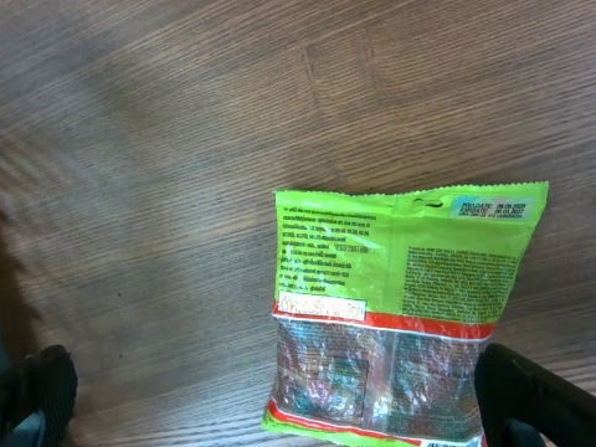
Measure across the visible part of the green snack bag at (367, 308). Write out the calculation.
True span ≈ 12.2 cm
Edge pixels: (275, 304), (498, 316)
Apparent span = √((498 - 275)² + (316 - 304)²) = 223 px
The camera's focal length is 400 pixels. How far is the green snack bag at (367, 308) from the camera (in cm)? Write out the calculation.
Depth = focal length × true span / apparent span = 400 × 12.2 / 223 = 21.9 cm
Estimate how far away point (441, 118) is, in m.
0.235
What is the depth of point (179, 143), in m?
0.259
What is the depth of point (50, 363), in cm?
8.6
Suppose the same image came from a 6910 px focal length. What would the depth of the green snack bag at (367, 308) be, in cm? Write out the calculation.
Depth = focal length × true span / apparent span = 6910 × 12.2 / 223 = 378.0 cm
